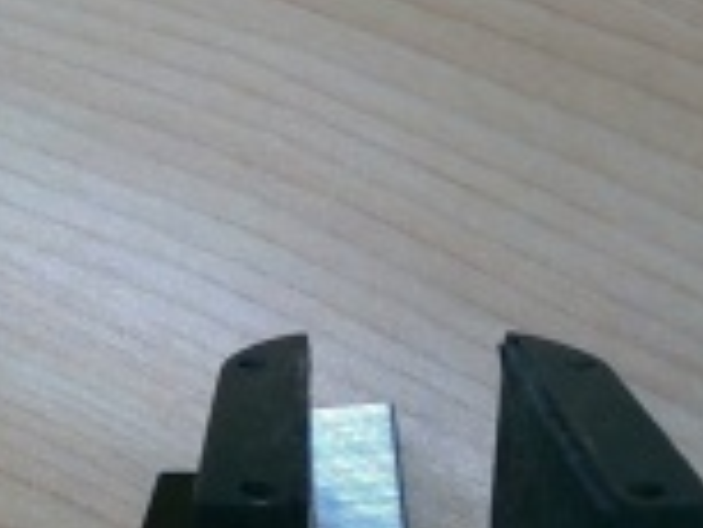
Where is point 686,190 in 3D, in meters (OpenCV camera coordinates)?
(0.052, -0.011, 0.157)

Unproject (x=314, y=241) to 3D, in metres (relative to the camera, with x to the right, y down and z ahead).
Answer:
(-0.006, -0.003, 0.156)

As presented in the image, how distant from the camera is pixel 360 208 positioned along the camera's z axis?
0.157 meters

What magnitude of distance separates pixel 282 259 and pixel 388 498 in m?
0.042

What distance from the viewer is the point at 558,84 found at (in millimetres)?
165

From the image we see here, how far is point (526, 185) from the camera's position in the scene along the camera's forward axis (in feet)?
0.519

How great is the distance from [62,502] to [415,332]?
0.057 meters

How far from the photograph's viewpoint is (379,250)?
155 mm

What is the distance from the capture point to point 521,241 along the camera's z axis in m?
0.154

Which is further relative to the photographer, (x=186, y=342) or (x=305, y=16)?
(x=305, y=16)

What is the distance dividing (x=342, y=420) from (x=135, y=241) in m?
0.045

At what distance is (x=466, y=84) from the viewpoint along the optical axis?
0.543ft

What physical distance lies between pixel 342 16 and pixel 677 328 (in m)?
0.075

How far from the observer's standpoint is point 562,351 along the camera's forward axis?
3.85 inches

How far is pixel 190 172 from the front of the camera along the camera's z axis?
0.529 ft

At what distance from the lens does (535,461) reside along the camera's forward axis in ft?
0.289

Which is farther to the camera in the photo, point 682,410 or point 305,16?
point 305,16

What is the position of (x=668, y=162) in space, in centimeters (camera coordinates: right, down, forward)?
(4.9, -1.5, 15.9)

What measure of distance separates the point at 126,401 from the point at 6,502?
0.022 m

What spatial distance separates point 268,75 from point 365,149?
0.021 meters
